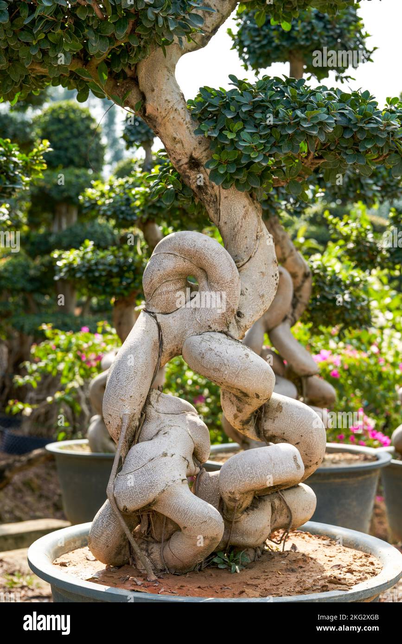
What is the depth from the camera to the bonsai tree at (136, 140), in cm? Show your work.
Edge pixels: (128, 114), (149, 170)
True size across the line of sight ≈ 39.0 cm
Size in the image = √((149 - 128)² + (170 - 114)²) = 60 px
Focal length ≈ 670 px
Depth = focal length × true size / size in the image = 670 × 39.0 / 60 = 435.5 cm
